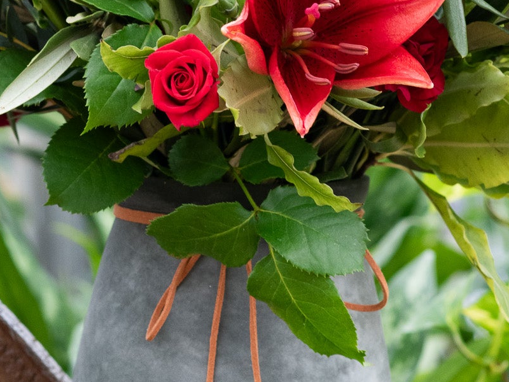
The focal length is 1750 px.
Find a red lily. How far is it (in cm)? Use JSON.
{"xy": [329, 16], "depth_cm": 76.9}
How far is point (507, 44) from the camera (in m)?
0.848
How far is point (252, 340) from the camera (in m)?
0.844
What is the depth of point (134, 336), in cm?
86.7
